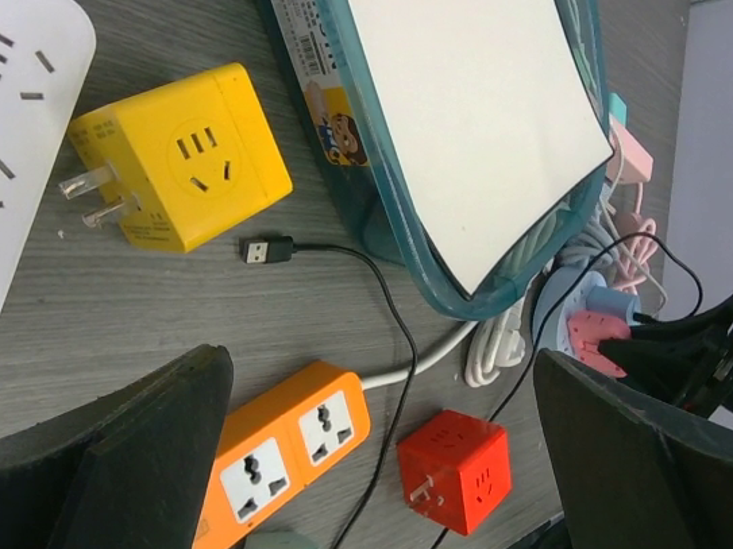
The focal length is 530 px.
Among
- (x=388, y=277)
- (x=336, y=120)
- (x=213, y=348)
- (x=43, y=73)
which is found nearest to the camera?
(x=213, y=348)

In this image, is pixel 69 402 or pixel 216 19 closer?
pixel 69 402

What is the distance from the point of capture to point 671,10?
2.365 feet

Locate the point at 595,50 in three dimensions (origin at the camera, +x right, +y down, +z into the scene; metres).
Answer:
(0.170, -0.166, 0.386)

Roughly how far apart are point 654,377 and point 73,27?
0.46 meters

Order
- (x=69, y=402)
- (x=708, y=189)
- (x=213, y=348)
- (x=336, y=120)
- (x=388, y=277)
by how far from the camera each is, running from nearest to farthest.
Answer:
(x=213, y=348), (x=69, y=402), (x=336, y=120), (x=388, y=277), (x=708, y=189)

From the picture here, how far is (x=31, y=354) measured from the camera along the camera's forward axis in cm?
22.7

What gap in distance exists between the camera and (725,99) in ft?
2.48

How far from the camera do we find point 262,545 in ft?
0.97

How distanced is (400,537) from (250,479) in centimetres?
18.6

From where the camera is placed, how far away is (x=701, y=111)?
0.78 meters

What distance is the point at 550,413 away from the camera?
0.13 m

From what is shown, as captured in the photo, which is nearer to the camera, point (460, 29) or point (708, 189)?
point (460, 29)

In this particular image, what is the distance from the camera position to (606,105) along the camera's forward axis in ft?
1.32

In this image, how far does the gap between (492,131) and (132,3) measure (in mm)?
200

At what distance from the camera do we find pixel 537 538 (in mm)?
565

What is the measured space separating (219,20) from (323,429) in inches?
8.81

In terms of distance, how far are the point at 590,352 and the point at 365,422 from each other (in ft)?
0.89

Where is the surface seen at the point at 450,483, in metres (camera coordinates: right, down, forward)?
(0.058, 0.144, 0.359)

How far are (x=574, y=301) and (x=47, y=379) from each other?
0.42 metres

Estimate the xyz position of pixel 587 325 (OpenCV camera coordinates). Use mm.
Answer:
(206, 48, 481)

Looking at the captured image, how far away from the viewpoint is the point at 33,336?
22.7 cm

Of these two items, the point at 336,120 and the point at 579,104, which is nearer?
the point at 336,120
